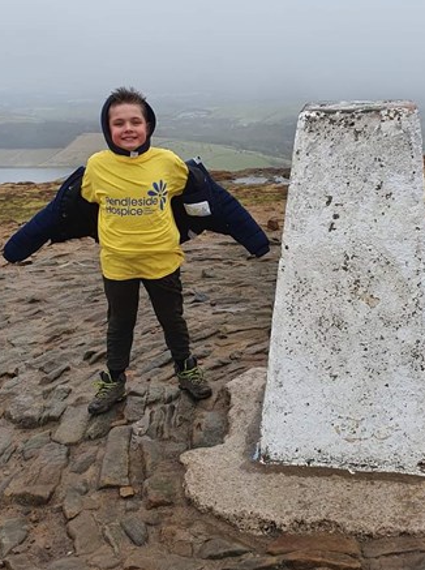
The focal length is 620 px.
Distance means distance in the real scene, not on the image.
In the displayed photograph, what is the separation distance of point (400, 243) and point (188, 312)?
160 inches

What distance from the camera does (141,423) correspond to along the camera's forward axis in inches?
192

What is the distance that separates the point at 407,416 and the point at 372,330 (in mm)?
572

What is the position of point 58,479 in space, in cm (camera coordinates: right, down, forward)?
(-105, 131, 441)

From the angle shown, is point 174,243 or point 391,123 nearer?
point 391,123

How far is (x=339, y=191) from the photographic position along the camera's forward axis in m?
3.67

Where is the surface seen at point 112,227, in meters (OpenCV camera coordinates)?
(-0.72, -0.42, 4.50)

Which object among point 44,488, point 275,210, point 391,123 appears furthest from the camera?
point 275,210

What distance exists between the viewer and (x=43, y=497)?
4.22m

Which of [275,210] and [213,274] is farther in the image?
[275,210]

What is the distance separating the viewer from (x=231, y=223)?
4.83 m

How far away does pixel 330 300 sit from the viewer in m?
3.78

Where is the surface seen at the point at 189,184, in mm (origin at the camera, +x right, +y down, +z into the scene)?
(-171, -762, 4637)

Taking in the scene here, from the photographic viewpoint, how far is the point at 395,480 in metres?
3.79

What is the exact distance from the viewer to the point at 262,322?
6903 mm

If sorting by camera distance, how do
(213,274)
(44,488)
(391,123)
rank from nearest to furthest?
(391,123) < (44,488) < (213,274)

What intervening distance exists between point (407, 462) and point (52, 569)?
2148 mm

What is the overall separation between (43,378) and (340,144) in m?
3.74

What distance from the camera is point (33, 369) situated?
246 inches

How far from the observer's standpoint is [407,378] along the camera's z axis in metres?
3.76

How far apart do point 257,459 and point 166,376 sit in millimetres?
1746

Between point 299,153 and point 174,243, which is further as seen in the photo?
point 174,243

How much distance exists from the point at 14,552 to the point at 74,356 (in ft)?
8.89
